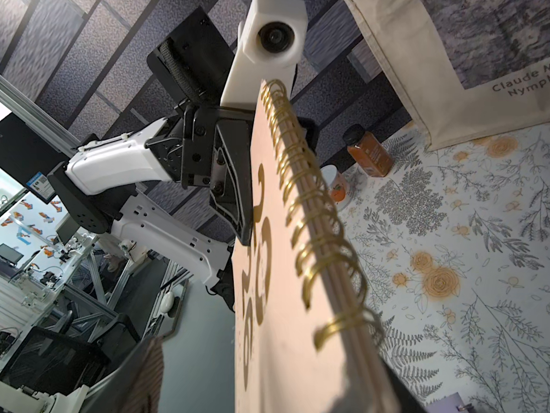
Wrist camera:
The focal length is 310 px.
Q1. sideways and vertical correction to aim the gripper at the gold spiral binding near (308, 178), in meters? No need to be exact.
A1. 0.02 metres right, then 0.04 metres up.

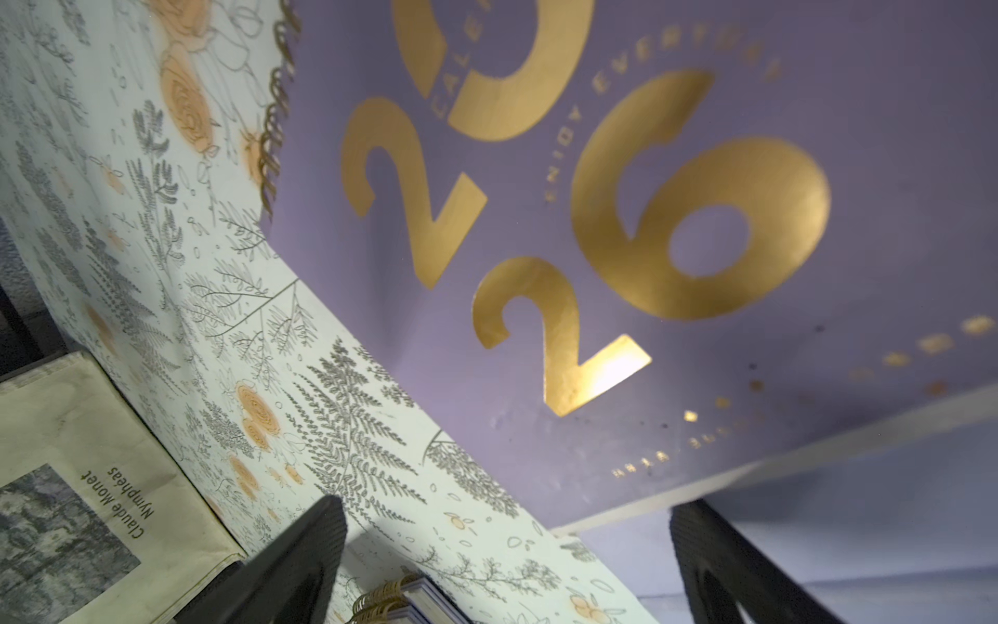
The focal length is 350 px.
Q2. sideways and vertical correction to aim the gripper at the gold spiral binding near (272, 139), in meters? No need to be exact.
A2. 0.08 metres left, then 0.08 metres up.

